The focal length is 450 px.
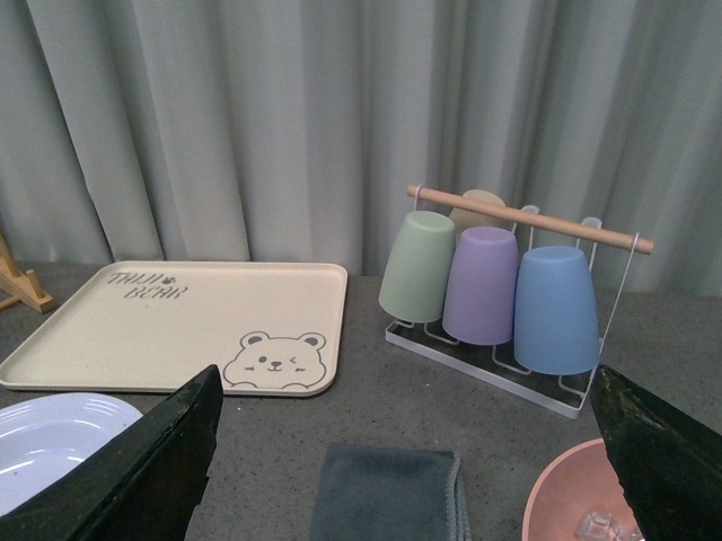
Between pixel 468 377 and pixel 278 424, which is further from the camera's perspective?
pixel 468 377

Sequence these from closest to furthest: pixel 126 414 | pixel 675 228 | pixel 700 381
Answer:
pixel 126 414
pixel 700 381
pixel 675 228

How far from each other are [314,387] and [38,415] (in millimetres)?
266

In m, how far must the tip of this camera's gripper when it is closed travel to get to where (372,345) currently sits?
0.447

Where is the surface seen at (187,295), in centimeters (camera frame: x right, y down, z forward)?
(-24.7, 2.9, 63.9)

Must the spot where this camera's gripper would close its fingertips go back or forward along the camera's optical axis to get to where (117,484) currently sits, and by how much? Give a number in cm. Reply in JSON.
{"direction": "back", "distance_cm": 3.5}

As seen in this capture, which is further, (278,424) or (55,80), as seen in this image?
(55,80)

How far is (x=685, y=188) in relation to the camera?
1.929 feet

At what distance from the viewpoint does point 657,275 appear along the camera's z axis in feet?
2.153

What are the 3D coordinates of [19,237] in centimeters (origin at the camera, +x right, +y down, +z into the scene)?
(-55.6, -6.3, 72.3)

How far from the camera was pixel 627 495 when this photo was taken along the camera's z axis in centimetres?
8.8

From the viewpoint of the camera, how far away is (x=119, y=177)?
636mm

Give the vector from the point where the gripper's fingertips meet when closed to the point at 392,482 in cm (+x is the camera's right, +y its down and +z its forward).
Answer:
(1.7, 14.9, 27.0)

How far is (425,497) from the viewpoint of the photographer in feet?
1.174

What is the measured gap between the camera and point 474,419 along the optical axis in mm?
444

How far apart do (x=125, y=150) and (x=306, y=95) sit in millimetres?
275

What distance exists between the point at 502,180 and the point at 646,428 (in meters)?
0.572

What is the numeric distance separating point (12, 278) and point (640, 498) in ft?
2.463

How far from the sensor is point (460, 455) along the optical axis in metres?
0.407

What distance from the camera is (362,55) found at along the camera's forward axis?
0.563 m

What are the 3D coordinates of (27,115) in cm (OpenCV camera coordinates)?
(-45.0, -21.6, 60.0)

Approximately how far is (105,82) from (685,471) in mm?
690

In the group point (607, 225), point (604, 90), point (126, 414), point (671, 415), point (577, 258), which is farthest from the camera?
point (607, 225)

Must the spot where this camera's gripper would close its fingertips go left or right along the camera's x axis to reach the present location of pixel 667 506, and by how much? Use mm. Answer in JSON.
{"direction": "right", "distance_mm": 46}

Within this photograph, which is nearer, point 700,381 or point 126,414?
point 126,414

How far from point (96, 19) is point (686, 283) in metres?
0.882

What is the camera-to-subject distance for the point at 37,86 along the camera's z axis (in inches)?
22.92
